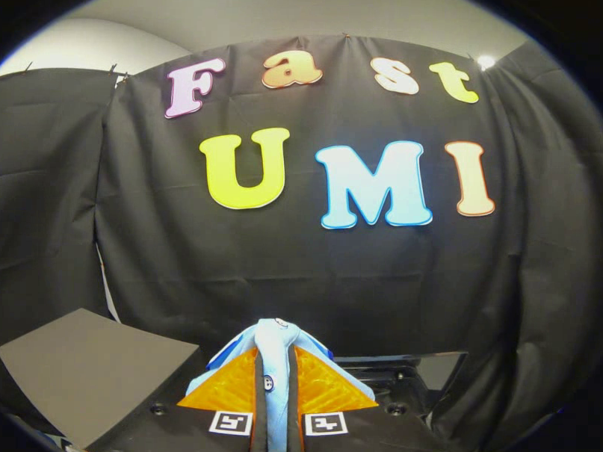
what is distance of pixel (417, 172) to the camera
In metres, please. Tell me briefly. 0.703 m or so.
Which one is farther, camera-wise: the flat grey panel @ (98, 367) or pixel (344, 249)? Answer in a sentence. Pixel (344, 249) is more distant.
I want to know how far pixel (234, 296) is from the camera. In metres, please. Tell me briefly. 0.797 m, roughly.
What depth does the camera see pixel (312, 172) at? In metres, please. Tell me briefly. About 0.772 m from the camera.
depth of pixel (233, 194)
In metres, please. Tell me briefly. About 0.800 m from the camera.
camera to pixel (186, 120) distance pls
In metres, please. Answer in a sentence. Its depth is about 0.784 m.
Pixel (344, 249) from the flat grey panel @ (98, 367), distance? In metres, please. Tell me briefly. Around 0.721 m.
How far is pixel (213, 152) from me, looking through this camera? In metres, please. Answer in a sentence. Its depth is about 0.792 m.
